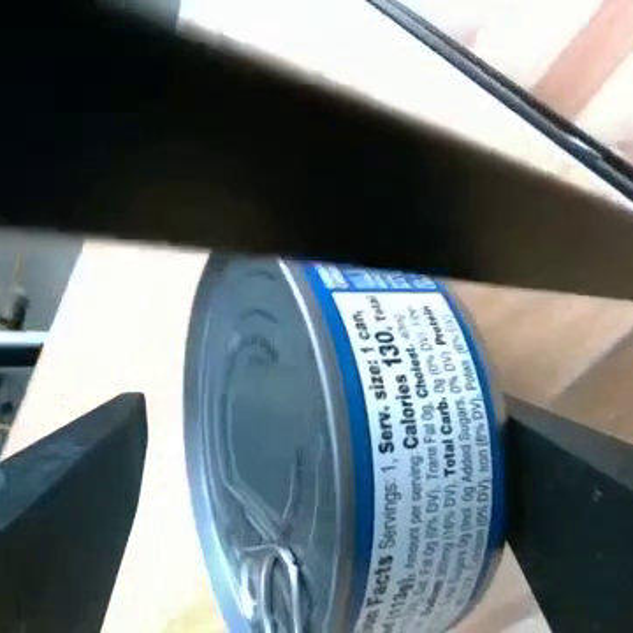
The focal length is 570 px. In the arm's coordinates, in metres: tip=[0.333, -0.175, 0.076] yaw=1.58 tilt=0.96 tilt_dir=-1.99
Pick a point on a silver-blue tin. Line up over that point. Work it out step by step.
Silver-blue tin: pixel (340, 438)
Where the gripper would land: (315, 414)
Error right in the image: about 0.018 m
Error up in the image: about 0.000 m
Image right, in the arm's axes = (cos(yaw), sin(yaw)) = (cos(1.58), sin(1.58)) = (-0.009, 1.000)
Image up, in the arm's axes = (-sin(yaw), cos(yaw)) = (-1.000, -0.009)
Move = error right * image right + error up * image up = 0.018 * (-0.009, 1.000) + 0.000 * (-1.000, -0.009) = (0.000, 0.018) m
New position = tip + move = (0.333, -0.175) + (0.000, 0.018) = (0.333, -0.157) m
Distance to move = sqrt(0.000^2 + 0.018^2) = 0.018 m
Already lined up (within 0.02 m)? 0.018 < 0.02, so yes
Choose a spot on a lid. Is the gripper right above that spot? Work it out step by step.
Lid: pixel (252, 459)
Where the gripper would land: (315, 414)
Error right in the image: about -0.011 m
Error up in the image: about -0.010 m
Image right, in the arm's axes = (cos(yaw), sin(yaw)) = (cos(1.58), sin(1.58)) = (-0.009, 1.000)
Image up, in the arm's axes = (-sin(yaw), cos(yaw)) = (-1.000, -0.009)
Move = error right * image right + error up * image up = -0.011 * (-0.009, 1.000) + (-0.010) * (-1.000, -0.009) = (0.010, -0.011) m
New position = tip + move = (0.333, -0.175) + (0.010, -0.011) = (0.343, -0.186) m
Distance to move = sqrt(0.010^2 + (-0.011)^2) = 0.015 m
Lined up (within 0.02 m)? 0.015 < 0.02, so yes
